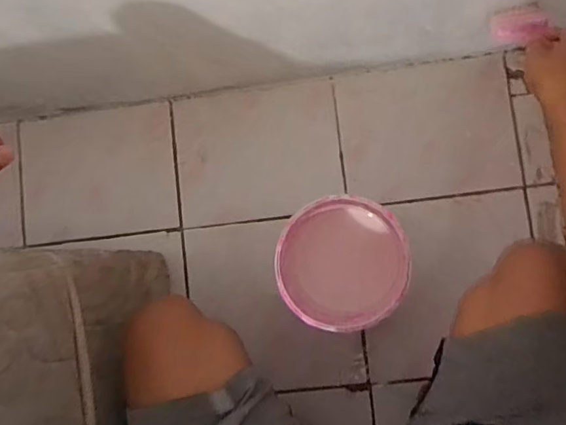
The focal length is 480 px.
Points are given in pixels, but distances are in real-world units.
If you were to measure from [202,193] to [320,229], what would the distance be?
229mm

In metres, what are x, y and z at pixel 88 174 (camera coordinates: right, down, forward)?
(-0.368, -0.072, 0.944)

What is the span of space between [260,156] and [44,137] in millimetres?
423

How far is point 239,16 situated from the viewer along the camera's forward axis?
2.048 feet

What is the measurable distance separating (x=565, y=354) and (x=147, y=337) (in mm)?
462

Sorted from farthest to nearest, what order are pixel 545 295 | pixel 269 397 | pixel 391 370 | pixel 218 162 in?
pixel 218 162
pixel 391 370
pixel 269 397
pixel 545 295

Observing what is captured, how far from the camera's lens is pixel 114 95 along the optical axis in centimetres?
83.9

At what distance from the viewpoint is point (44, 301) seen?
526 millimetres

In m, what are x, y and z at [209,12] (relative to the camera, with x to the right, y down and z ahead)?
(-0.090, -0.247, 0.605)

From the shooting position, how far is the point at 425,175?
0.829m

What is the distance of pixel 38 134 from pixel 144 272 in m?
0.402

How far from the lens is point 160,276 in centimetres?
84.4

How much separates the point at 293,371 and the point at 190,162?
41.6 cm

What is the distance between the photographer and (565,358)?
0.457 metres

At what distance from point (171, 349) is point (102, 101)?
0.462m

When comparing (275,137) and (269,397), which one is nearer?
(269,397)

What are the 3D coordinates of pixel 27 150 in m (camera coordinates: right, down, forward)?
(-0.487, -0.119, 0.960)

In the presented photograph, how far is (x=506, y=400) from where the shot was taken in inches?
18.88

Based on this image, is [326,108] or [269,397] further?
[326,108]

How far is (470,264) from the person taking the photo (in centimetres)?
81.2

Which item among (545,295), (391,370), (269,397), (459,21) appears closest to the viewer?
(545,295)

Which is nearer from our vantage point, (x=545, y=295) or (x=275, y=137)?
(x=545, y=295)

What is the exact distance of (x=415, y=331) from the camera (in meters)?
0.813
